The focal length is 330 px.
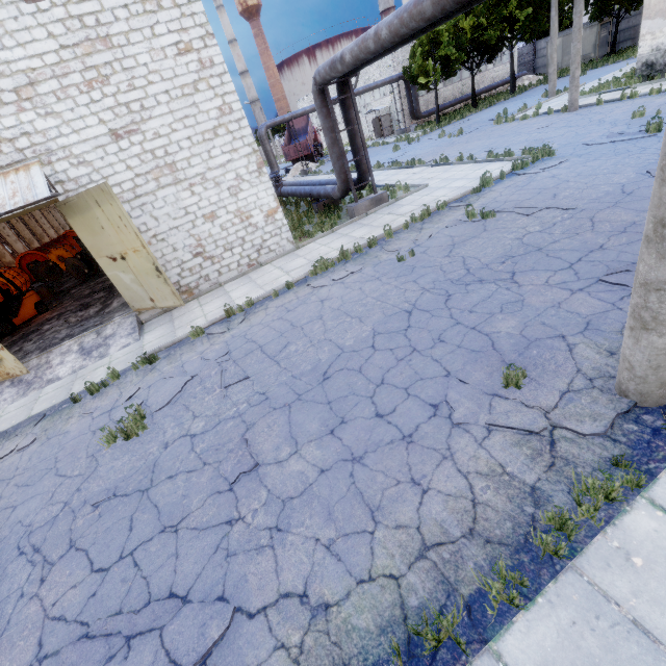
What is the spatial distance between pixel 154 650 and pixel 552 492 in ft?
14.3

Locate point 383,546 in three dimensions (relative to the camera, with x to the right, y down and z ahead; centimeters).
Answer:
(53, 225, 350)

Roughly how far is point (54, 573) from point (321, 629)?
3928 mm

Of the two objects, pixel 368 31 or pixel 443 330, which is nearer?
pixel 443 330

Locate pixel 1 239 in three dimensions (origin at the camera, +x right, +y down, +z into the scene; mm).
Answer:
(-32192, -9046, 32344)

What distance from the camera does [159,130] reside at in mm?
10438

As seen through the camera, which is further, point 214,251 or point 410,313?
point 214,251

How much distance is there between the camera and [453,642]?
9.03 feet

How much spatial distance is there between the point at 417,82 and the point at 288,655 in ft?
130

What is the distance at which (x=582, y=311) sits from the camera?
17.9 feet

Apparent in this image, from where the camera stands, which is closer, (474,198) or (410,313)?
(410,313)

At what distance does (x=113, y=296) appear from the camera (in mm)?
15078

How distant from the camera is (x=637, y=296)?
3369 mm

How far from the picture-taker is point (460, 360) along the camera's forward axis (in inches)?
212

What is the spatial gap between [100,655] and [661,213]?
6.89 m

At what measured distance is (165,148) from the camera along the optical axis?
10.7 m

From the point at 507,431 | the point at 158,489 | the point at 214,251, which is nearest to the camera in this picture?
the point at 507,431

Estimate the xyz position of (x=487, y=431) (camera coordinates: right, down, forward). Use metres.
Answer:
(1.96, 1.25, 4.22)

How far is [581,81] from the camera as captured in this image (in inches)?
1068

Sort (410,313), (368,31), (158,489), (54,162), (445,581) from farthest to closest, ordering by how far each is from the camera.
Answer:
(54,162), (368,31), (410,313), (158,489), (445,581)

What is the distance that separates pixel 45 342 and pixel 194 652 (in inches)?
513

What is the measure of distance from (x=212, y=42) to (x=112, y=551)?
13235mm

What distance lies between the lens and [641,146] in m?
10.8
